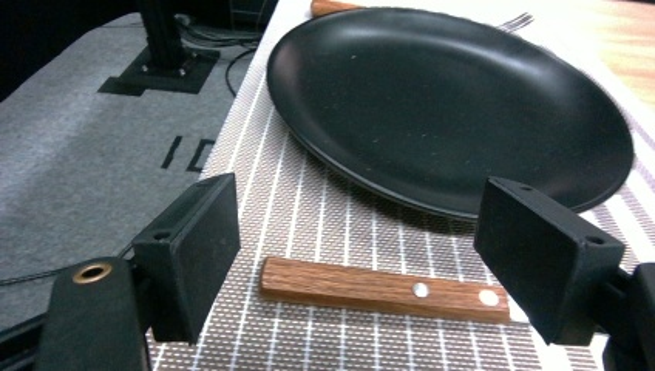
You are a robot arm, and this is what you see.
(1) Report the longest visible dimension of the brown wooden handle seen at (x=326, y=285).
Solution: 9.5 centimetres
